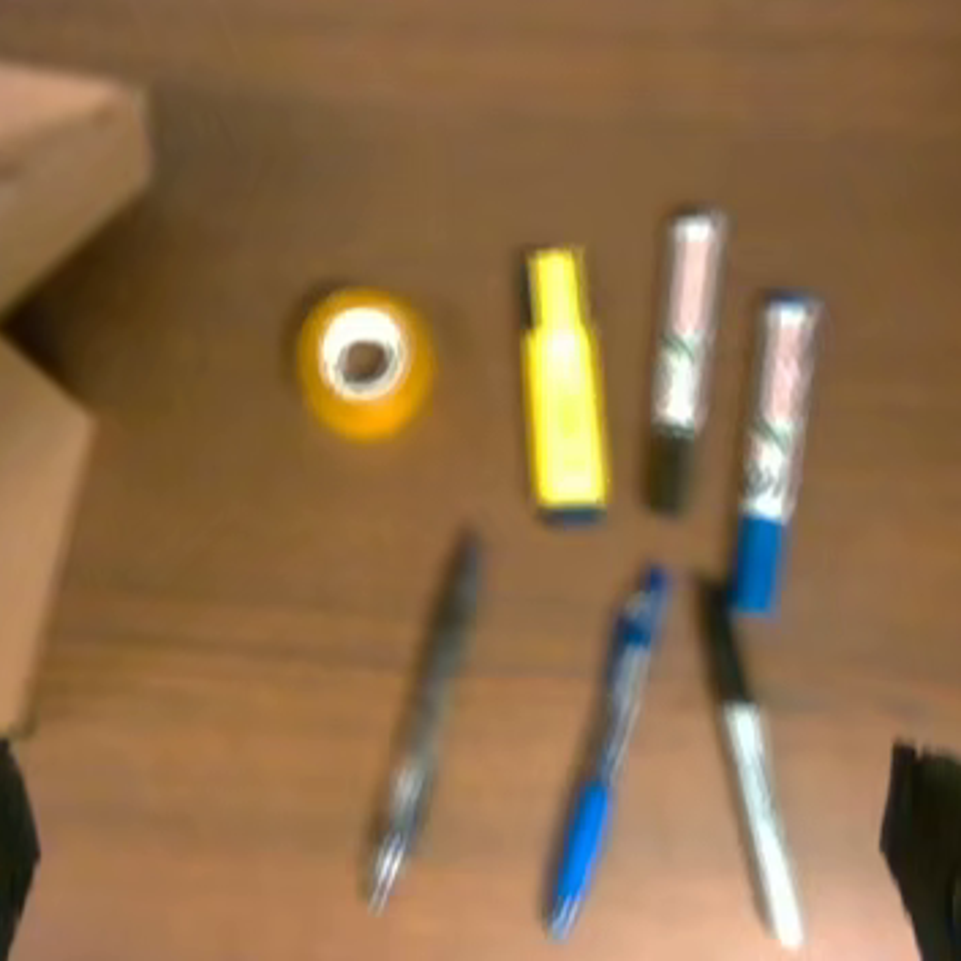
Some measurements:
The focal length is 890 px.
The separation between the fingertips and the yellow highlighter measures 0.282 m.
